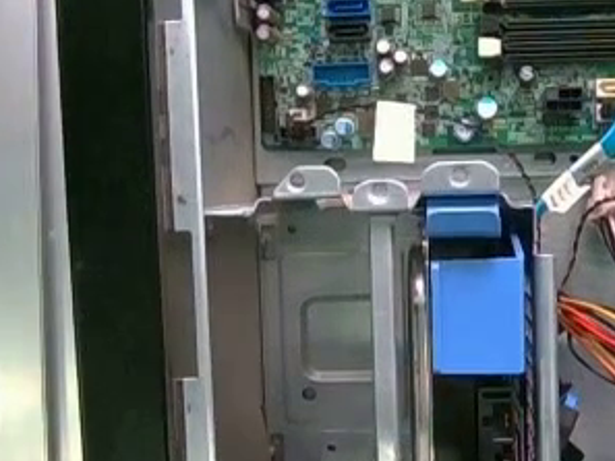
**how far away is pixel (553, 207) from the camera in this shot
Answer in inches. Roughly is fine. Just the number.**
10

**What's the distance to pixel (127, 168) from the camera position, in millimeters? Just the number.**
176

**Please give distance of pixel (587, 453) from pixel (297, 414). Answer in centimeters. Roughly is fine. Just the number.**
12

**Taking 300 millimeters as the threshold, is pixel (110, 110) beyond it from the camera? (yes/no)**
No

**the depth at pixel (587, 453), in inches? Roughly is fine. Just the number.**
13

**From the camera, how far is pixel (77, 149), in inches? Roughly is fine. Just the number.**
7

